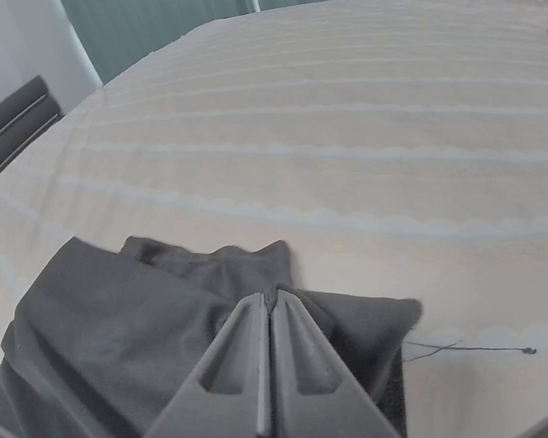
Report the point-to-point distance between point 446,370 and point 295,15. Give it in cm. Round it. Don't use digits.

Ninety-five centimetres

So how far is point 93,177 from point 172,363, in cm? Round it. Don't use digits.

Twenty-nine centimetres

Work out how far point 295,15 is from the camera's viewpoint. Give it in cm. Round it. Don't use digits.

Sixty-eight centimetres

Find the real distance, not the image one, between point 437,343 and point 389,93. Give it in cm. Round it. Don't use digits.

Twenty-six centimetres

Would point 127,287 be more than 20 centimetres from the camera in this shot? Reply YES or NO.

NO

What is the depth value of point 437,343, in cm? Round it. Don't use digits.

Twelve centimetres

